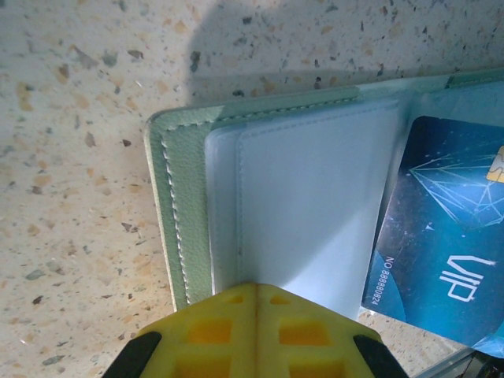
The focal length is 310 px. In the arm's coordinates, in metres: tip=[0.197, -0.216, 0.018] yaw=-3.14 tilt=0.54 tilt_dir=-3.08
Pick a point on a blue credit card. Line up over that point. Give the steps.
Blue credit card: pixel (436, 275)
Where the gripper would land: (242, 283)
Offset right in the picture ≈ 0.061 m
Offset up in the picture ≈ -0.002 m
Picture right, in the arm's axes = (cos(yaw), sin(yaw)) = (cos(-3.14), sin(-3.14)) = (-1.000, -0.002)
Picture up, in the arm's axes = (-sin(yaw), cos(yaw)) = (0.002, -1.000)
Move = offset right × picture right + offset up × picture up = 0.061 × (-1.000, -0.002) + (-0.002) × (0.002, -1.000) = (-0.061, 0.002) m
Target = tip + move = (0.197, -0.216) + (-0.061, 0.002) = (0.136, -0.214) m
Distance to move = √((-0.061)² + 0.002²) = 0.061 m
Lined up to begin with (within 0.02 m)? 0.061 ≥ 0.02, so no
